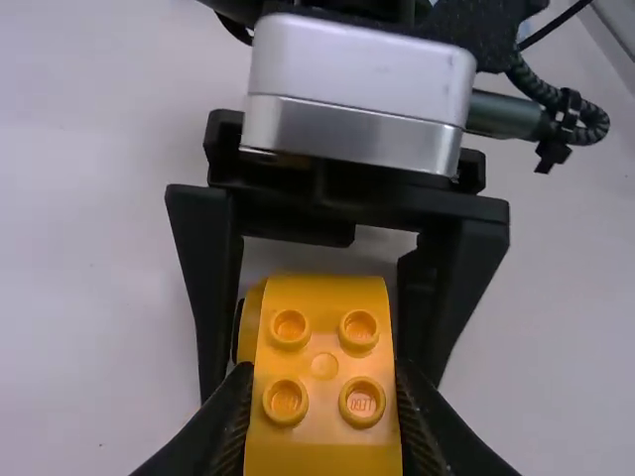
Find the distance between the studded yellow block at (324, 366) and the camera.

about 3.5 inches

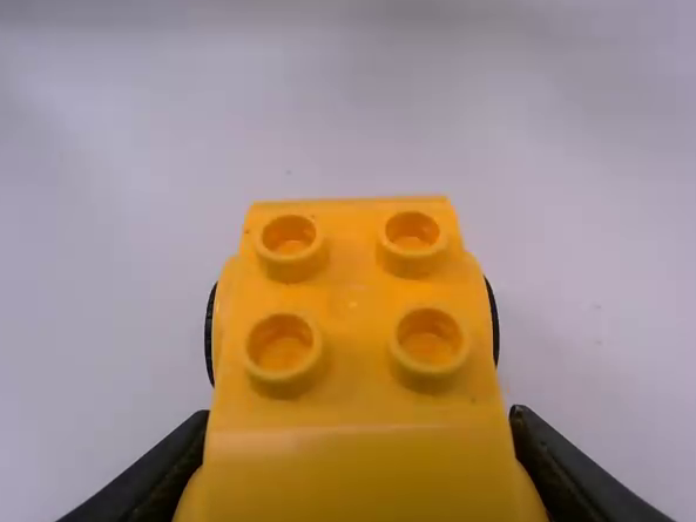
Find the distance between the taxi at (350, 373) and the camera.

about 2.5 inches

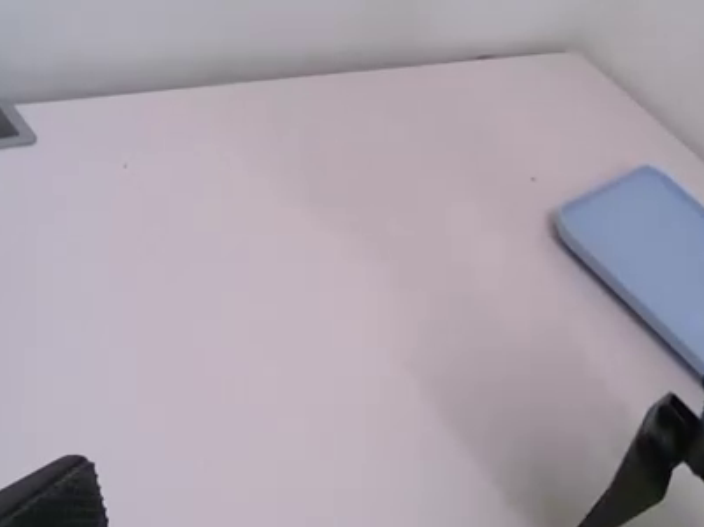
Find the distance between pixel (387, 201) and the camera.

about 19.1 inches

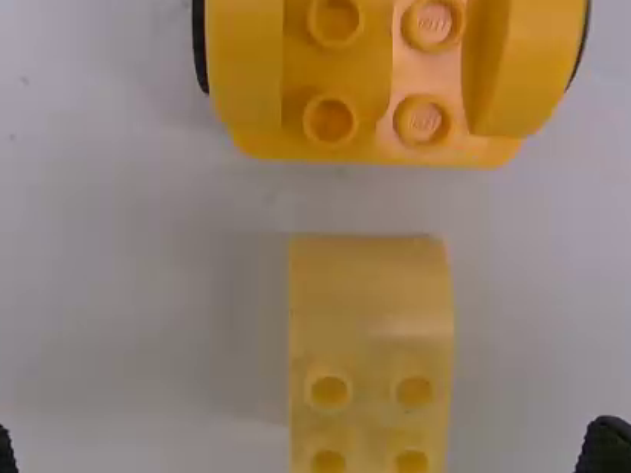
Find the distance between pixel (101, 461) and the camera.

about 5.8 inches

